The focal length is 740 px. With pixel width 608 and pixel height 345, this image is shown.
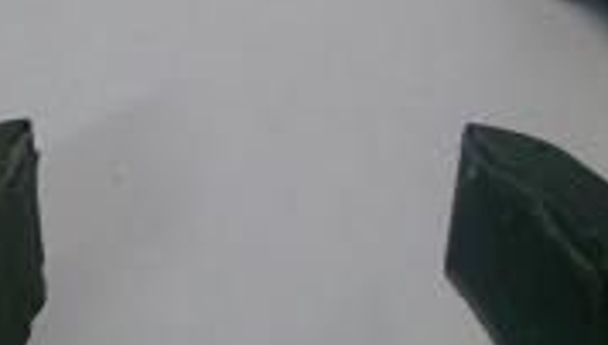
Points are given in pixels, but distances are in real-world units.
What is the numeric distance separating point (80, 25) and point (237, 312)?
75 millimetres

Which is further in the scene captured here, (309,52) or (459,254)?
(309,52)

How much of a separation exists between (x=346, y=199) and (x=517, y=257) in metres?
0.099

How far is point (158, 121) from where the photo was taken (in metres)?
0.169

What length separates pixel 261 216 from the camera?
0.175 m

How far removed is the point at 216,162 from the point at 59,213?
43 mm

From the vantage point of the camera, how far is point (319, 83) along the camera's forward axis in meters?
0.209

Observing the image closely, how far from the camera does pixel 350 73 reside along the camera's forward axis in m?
0.219

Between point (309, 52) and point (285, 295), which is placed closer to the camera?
point (285, 295)

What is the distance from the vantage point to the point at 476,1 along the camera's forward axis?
282 mm

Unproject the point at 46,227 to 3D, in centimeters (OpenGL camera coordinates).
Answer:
(-5.1, -1.1, -14.1)

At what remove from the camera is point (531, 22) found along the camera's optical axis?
0.300 meters

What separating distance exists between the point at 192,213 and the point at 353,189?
0.167ft

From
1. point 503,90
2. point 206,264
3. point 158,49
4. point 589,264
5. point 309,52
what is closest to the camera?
point 589,264

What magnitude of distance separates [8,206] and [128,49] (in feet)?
0.309

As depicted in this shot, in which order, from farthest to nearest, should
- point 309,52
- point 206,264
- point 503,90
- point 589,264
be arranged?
point 503,90 > point 309,52 > point 206,264 > point 589,264

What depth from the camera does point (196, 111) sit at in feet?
0.583

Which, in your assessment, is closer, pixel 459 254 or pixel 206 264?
pixel 459 254

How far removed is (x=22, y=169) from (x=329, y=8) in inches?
5.93

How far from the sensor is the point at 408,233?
7.98 inches

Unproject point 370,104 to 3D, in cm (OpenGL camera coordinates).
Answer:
(1.8, 2.0, -21.8)

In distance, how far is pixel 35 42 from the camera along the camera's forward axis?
15.9 centimetres

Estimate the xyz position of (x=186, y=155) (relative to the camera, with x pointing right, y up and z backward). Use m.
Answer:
(-0.028, 0.004, -0.170)
